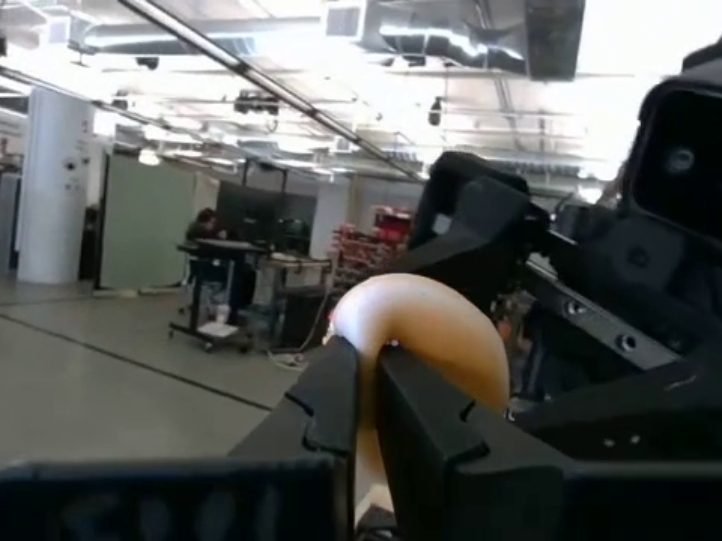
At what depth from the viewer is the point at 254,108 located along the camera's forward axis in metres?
5.67

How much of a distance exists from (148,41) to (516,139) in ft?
13.23

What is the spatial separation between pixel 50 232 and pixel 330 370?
6.00 m

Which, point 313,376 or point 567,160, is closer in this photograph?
point 313,376

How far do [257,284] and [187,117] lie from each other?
2410 mm

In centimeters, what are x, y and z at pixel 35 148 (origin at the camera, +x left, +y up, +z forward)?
(348.8, 131.6, 494.7)

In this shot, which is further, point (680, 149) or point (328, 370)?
point (680, 149)

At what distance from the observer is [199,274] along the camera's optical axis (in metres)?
4.63

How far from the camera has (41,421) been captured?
2.53m

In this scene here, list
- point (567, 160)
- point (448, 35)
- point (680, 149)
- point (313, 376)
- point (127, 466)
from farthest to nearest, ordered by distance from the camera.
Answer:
point (567, 160), point (448, 35), point (680, 149), point (313, 376), point (127, 466)

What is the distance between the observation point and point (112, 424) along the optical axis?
266.2cm

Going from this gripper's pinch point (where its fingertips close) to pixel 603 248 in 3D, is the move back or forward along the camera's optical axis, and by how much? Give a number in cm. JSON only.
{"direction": "forward", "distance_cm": 6.5}

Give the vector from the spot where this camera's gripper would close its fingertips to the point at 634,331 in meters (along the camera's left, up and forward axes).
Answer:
(-0.089, 0.000, 0.059)

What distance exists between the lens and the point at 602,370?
178 mm

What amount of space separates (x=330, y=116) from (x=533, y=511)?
591.6cm

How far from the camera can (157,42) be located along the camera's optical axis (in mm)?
4720

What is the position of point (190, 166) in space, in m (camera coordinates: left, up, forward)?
(2.046, 1.250, 5.692)

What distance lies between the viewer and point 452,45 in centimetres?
395.4

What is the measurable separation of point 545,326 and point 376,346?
0.11 metres

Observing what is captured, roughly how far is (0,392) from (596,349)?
3515 mm

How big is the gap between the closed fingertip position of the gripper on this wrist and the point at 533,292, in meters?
0.11

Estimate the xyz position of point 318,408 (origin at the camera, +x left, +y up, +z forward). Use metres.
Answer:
(0.006, -0.020, 0.072)

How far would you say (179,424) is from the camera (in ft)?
9.26

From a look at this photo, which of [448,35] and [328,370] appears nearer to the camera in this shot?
[328,370]

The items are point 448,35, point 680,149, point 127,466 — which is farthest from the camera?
point 448,35

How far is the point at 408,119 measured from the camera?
5.60 m

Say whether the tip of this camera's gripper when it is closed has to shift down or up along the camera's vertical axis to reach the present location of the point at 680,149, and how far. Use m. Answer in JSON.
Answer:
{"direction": "up", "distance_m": 0.057}
